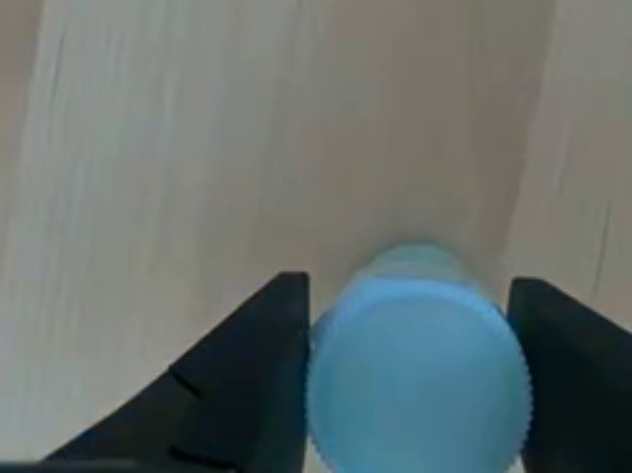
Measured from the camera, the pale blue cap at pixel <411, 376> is 0.094 m away.
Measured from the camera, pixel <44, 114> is 0.151 m away.
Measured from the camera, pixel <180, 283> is 0.155 m away.
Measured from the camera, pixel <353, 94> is 0.150 m away.
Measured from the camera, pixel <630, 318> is 0.155 m away.
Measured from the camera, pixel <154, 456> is 0.062 m away.
